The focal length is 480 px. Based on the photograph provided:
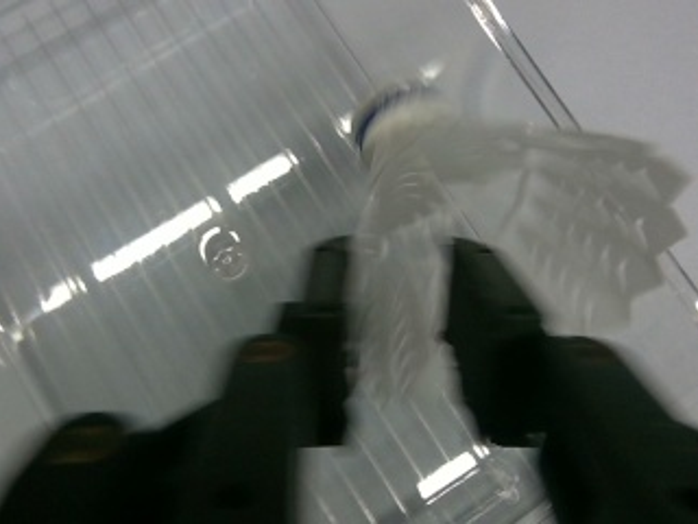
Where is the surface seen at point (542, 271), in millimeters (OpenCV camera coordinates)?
(67, 3, 162)

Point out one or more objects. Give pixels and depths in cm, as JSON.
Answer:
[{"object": "white feather shuttlecock", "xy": [504, 208], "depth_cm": 16.5}]

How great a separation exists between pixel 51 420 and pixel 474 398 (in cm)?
14.0

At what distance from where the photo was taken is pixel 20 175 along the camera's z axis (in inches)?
6.46

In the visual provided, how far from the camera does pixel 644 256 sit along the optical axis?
0.162 m

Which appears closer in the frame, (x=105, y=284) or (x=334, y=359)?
(x=334, y=359)

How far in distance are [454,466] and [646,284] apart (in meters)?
0.091

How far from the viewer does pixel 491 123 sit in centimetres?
16.9

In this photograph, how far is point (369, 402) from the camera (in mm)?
153

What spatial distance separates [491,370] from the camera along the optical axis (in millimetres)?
79

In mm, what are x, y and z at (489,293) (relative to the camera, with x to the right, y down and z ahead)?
(26, 6, 86)

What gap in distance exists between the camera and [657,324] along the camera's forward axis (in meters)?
0.161

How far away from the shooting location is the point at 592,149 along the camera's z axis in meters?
0.165

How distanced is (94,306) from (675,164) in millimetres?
210

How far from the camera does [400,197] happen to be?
0.524 ft

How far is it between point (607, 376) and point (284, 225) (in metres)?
0.117
